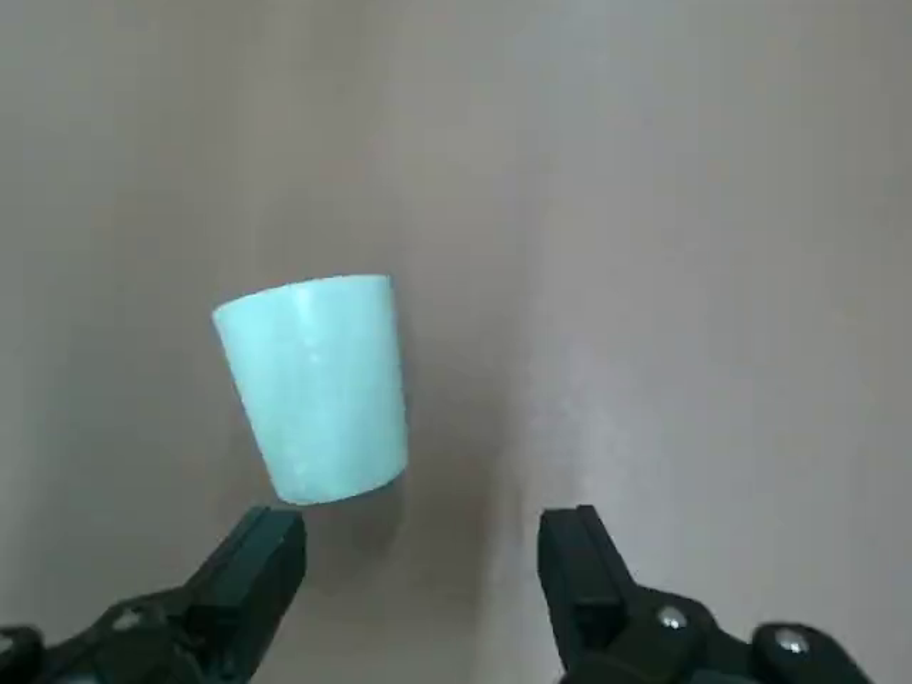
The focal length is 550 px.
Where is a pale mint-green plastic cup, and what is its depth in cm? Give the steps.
Location: (311, 348)
Opposite edges: (297, 283), (351, 496)
Size in the image = √((351 − 297)² + (496 − 283)²) = 220 px
Actual size ≈ 8.5 cm
Distance = focal length × actual size ÷ size in the image = 550 × 8.5 ÷ 220 = 21.2 cm
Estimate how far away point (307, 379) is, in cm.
21.2
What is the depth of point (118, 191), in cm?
29.7
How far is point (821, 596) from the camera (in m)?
0.244
